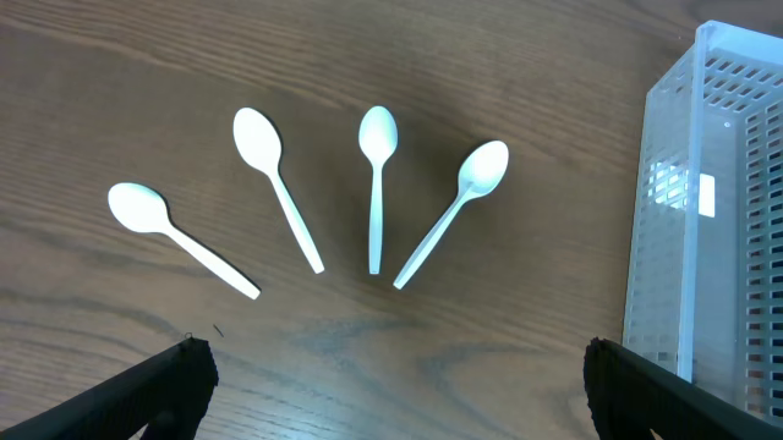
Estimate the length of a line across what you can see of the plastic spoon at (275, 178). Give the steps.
Real size ≈ 16.9 cm
Edges: (241, 109), (322, 270)
Size in pixels = √((322 - 241)² + (270 - 109)²) = 180 px
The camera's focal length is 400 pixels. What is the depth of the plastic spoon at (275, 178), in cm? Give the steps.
Depth = focal length · real size / size in pixels = 400 · 16.9 / 180 = 37.6 cm
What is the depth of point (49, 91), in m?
0.377
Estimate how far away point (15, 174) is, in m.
0.352
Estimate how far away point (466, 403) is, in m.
0.326
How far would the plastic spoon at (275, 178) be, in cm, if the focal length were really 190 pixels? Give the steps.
Depth = focal length · real size / size in pixels = 190 · 16.9 / 180 = 17.8 cm
